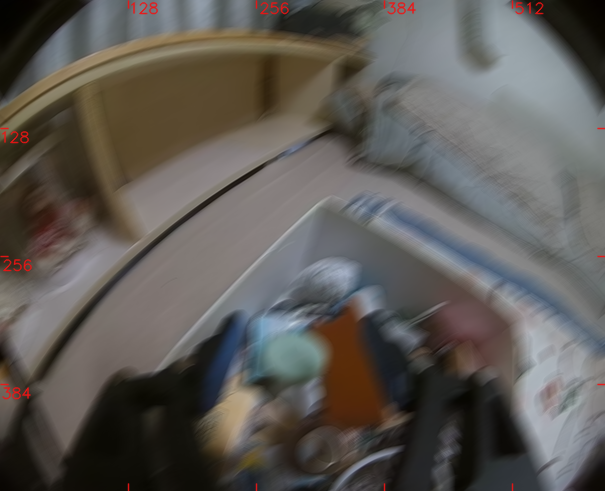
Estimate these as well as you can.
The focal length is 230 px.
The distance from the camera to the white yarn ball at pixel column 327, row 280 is 205 millimeters.
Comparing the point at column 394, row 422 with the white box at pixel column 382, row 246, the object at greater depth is the white box at pixel column 382, row 246.
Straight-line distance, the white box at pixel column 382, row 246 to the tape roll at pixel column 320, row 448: 178 millimeters.
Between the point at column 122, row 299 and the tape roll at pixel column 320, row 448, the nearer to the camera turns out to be the tape roll at pixel column 320, row 448.
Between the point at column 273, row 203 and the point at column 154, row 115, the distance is 379 millimeters.
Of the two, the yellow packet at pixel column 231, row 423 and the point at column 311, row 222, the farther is the point at column 311, row 222.
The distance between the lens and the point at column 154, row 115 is 387 millimeters.
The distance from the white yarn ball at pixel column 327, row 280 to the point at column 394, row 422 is 134 millimeters.
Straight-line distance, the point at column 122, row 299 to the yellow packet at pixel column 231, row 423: 252 millimeters.
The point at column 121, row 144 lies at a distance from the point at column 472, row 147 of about 850 millimeters.
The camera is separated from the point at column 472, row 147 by 428 millimeters.
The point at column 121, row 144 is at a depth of 353 millimeters.
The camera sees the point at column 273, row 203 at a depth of 407 millimeters.
